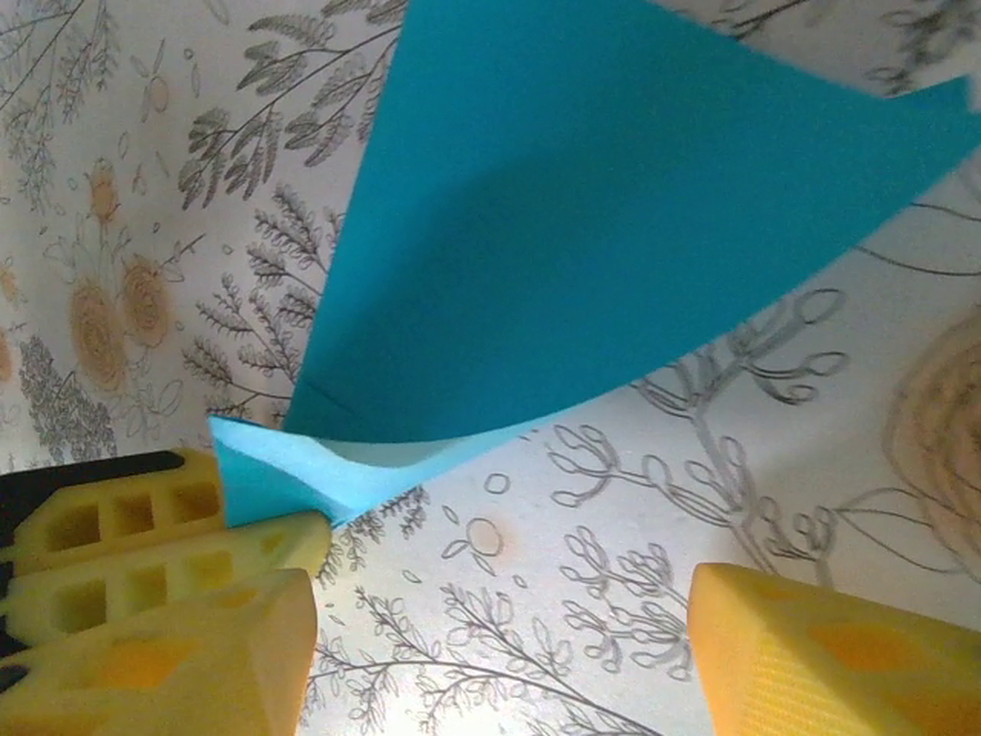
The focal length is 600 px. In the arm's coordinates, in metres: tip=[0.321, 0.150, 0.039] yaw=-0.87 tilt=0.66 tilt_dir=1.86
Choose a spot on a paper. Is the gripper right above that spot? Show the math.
Paper: pixel (604, 169)
Going straight down, the gripper lands at: (582, 529)
Error right in the picture: about 0.006 m
Error up in the picture: about 0.066 m
Picture right, in the arm's axes = (cos(yaw), sin(yaw)) = (cos(-0.87), sin(-0.87)) = (0.645, -0.764)
Picture up, in the arm's axes = (-sin(yaw), cos(yaw)) = (0.764, 0.645)
Move = error right * picture right + error up * picture up = 0.006 * (0.645, -0.764) + 0.066 * (0.764, 0.645) = (0.054, 0.038) m
Goal = tip + move = (0.321, 0.150) + (0.054, 0.038) = (0.375, 0.188) m
Length of the move = sqrt(0.054^2 + 0.038^2) = 0.066 m
Lined up (within 0.02 m)? 0.066 >= 0.02, so no
